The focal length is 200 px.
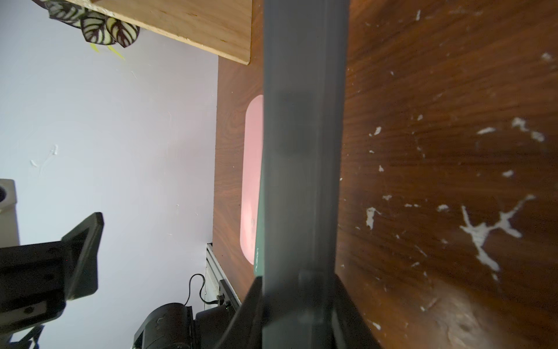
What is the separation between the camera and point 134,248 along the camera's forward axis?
1.781 feet

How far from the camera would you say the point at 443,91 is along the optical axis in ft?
0.337

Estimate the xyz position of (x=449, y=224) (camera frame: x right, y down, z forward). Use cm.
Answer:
(8.1, 2.3, 9.9)

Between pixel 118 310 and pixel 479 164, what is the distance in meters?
0.799

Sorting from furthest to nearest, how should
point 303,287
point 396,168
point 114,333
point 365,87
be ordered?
point 114,333 → point 365,87 → point 396,168 → point 303,287

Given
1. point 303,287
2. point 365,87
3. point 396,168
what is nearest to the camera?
point 303,287

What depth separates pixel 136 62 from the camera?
0.507 metres

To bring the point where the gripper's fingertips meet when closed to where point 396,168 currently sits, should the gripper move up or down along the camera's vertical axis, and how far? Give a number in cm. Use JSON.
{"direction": "up", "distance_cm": 5.6}

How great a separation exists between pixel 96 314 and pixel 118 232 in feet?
0.681

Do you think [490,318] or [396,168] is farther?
[396,168]

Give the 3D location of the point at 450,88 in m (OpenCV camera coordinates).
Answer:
(0.084, -0.042, 0.100)

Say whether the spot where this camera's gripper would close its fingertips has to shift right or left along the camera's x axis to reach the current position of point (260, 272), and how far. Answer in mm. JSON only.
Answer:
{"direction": "left", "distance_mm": 38}

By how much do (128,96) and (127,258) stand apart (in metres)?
0.409

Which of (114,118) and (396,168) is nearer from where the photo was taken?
(396,168)

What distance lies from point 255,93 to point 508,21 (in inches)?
11.66

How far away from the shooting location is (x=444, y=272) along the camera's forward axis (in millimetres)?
100

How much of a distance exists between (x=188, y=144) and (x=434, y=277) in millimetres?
628

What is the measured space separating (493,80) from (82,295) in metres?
0.352

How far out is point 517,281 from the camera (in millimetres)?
79

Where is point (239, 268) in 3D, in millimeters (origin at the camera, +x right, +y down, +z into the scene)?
(-91, 162, 365)

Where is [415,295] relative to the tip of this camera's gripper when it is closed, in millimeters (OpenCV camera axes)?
(67, 12, 16)

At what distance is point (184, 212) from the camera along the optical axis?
59.8cm

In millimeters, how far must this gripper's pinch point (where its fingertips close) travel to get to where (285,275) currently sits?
34

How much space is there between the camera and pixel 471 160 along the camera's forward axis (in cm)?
9.3

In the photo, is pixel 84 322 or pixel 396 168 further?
pixel 84 322

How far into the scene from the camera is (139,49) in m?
0.509

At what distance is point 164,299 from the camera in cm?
59.1
